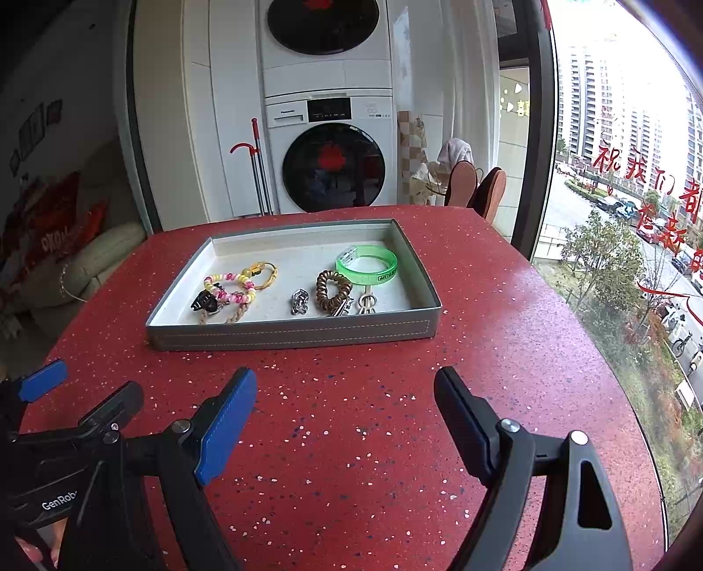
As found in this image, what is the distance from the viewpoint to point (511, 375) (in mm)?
198

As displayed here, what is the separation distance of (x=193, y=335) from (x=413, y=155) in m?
1.33

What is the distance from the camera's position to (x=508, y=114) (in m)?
0.87

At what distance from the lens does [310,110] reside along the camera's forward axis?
1.00 m

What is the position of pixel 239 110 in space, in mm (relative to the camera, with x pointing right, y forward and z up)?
(-498, 980, 892)

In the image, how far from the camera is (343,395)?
0.656 ft

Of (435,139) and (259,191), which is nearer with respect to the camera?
(259,191)

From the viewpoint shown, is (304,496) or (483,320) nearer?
(304,496)

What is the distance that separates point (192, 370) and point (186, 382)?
1.4 cm

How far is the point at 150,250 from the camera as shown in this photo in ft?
1.52

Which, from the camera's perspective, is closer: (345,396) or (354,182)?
(345,396)

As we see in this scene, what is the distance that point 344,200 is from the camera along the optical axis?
50.35 inches

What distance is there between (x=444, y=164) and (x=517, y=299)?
2.926 feet

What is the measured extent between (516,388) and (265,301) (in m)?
0.27

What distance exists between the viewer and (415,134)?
1.14 meters

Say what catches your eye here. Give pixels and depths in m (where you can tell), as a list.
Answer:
- small silver charm (300, 302): 0.279 m
- black clip (204, 302): 0.266 m
- green bangle (367, 265)
- brown coil hair tie (334, 288)

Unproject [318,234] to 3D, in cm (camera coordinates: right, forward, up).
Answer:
(-3.8, 39.1, 9.5)

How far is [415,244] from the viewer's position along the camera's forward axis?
1.280 feet
